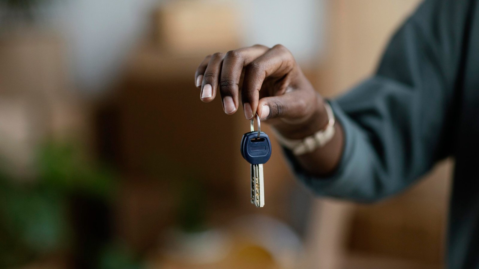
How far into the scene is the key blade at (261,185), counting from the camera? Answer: Roughly 61.7 centimetres.
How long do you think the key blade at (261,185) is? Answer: Roughly 3.6 centimetres.
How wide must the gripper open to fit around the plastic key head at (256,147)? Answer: Roughly 2.7 centimetres.
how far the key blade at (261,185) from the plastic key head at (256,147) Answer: Roughly 3.2 centimetres.
